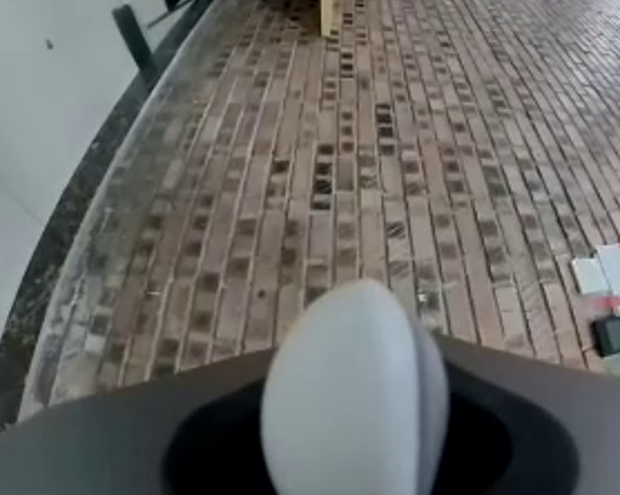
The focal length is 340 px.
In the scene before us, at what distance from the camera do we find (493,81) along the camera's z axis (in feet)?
3.205

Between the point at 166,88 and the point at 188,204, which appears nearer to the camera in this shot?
the point at 188,204

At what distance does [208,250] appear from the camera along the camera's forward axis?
0.763 meters

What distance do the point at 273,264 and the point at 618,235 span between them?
34.87 inches

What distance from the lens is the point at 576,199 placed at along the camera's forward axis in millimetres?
739

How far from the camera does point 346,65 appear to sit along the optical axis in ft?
3.425

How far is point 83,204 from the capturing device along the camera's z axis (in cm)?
82.2

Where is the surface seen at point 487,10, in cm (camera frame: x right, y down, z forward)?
(87.3, -115.4, 123.9)

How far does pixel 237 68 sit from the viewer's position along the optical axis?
1.064m

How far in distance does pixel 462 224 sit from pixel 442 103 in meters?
0.446

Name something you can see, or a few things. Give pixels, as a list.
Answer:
- pale handle (351,418)

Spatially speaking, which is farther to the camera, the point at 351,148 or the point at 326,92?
the point at 326,92

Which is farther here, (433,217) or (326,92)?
(326,92)

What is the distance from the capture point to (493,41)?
3.600ft

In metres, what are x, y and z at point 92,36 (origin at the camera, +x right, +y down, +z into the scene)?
(-0.677, -0.583, 0.800)

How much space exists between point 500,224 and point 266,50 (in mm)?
1007

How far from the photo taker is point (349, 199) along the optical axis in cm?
80.0

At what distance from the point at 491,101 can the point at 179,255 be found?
103.0cm
